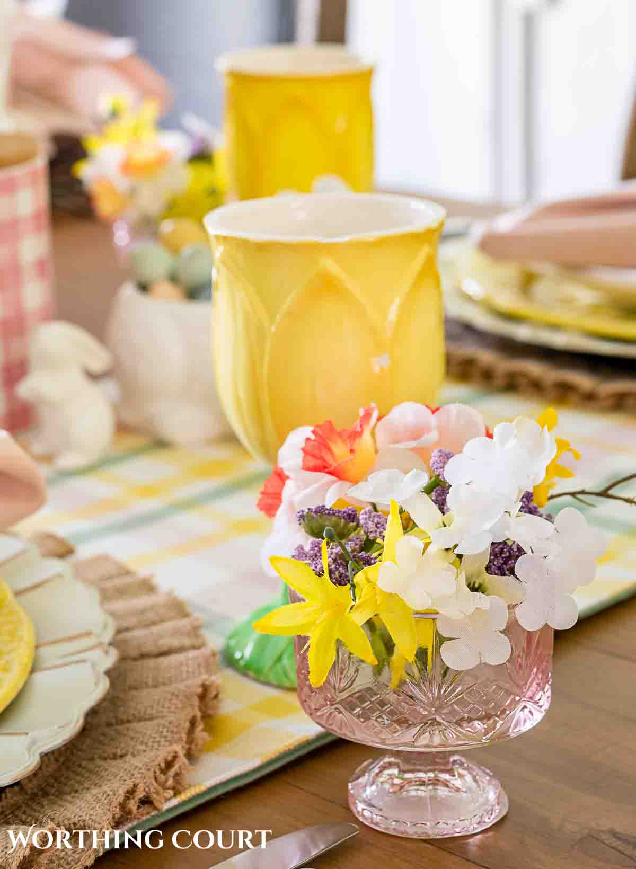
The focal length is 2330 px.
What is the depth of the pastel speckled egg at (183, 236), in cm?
126.3
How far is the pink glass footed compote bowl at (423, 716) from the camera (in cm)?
85.6
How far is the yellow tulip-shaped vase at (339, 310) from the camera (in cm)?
98.4
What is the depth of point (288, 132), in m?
1.218
